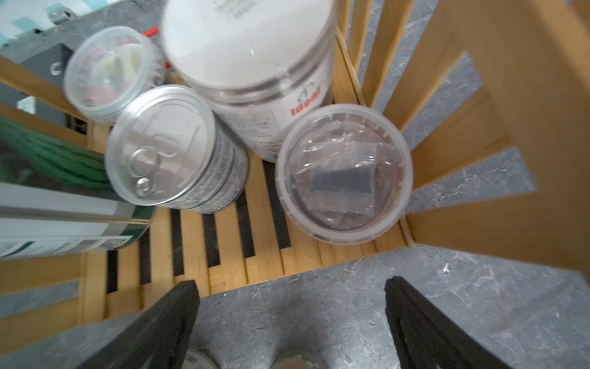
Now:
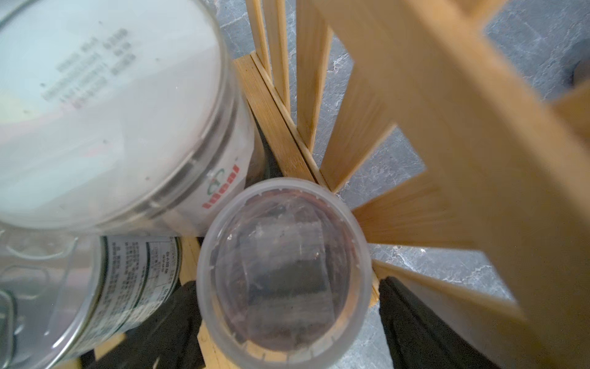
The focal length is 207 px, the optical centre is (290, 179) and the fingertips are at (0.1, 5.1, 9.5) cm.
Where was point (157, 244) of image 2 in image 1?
[238, 153]
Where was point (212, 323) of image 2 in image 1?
[282, 196]
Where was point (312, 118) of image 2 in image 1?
[381, 72]
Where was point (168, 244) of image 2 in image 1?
[243, 158]
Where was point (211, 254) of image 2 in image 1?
[287, 152]
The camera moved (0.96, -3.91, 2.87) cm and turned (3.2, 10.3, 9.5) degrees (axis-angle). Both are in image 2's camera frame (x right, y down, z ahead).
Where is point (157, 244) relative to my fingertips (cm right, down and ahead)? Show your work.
In image 1: (238, 153)
Lens distortion: small, but non-square pixels can throw off triangulation
Depth ≈ 12.9 cm
Right of the camera ≈ -8.3 cm
Down from the camera ≈ 3.8 cm
Offset = (right, down, depth) - fingertips = (-8.3, 3.8, 12.9) - (0.1, 5.1, 9.5) = (-8.4, -1.3, 3.4) cm
If I closed now, would that point be between the fingertips? no
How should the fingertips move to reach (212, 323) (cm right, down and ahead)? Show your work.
In image 1: (282, 196)
Lens distortion: small, but non-square pixels can throw off triangulation
Depth ≈ 7.8 cm
Right of the camera ≈ -3.0 cm
Down from the camera ≈ 5.1 cm
Offset = (right, down, depth) - fingertips = (-3.0, 5.1, 7.8) - (0.1, 5.1, 9.5) = (-3.1, 0.0, -1.7) cm
If I closed now, would that point be between the fingertips? maybe
